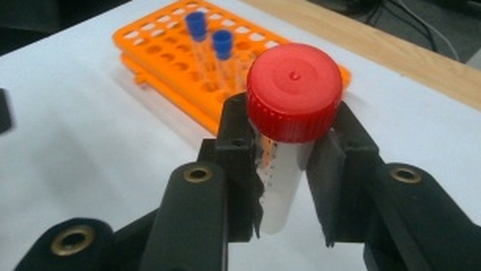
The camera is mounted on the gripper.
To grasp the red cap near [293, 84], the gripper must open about 18 millimetres.
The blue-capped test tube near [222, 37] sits 253 millimetres from the camera.
